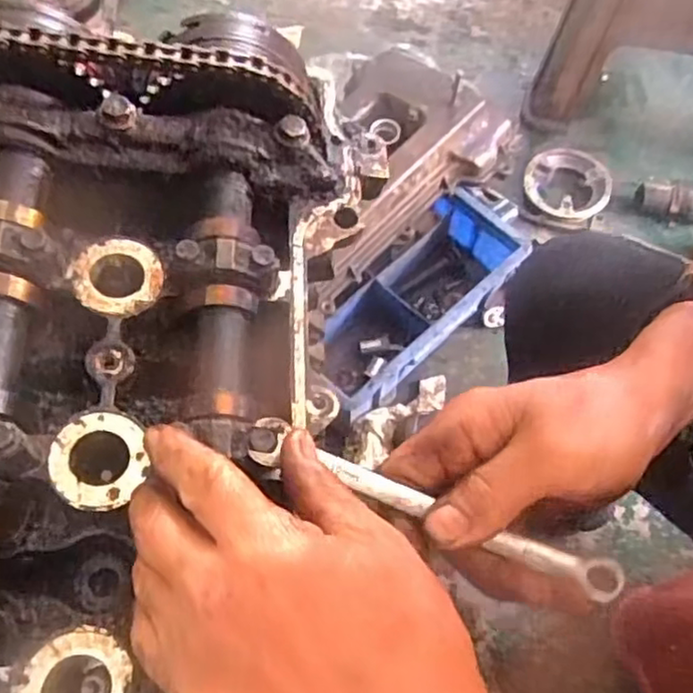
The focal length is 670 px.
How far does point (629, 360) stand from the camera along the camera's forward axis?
291 millimetres

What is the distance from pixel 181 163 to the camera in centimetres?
33.0

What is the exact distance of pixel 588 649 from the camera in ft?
2.347

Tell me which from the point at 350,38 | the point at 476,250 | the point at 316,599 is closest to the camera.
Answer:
the point at 316,599

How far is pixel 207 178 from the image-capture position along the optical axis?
0.333 meters

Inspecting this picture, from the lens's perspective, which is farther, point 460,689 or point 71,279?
point 71,279

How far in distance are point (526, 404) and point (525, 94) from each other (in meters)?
0.933

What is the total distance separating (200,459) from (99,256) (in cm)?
13.4

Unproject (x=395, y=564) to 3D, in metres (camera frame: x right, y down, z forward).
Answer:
(0.016, 0.070, 0.211)

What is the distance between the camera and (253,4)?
1.174 metres

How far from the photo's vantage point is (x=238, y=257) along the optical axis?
300mm

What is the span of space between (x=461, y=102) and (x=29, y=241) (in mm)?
642

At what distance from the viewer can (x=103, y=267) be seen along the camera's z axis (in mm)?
312

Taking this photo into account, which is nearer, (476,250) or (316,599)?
(316,599)

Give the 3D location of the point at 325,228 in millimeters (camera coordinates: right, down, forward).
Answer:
(-11, -59, 346)

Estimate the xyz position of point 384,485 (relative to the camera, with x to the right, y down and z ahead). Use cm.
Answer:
(1.5, 5.6, 26.7)

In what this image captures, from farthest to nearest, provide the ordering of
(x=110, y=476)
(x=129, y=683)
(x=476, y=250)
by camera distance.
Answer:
1. (x=476, y=250)
2. (x=110, y=476)
3. (x=129, y=683)

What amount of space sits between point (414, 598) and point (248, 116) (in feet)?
0.784

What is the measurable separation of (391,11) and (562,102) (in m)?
0.334

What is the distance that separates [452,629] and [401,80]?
2.491ft

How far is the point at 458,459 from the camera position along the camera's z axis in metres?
0.267

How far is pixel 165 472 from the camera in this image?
232mm

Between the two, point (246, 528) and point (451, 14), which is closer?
point (246, 528)
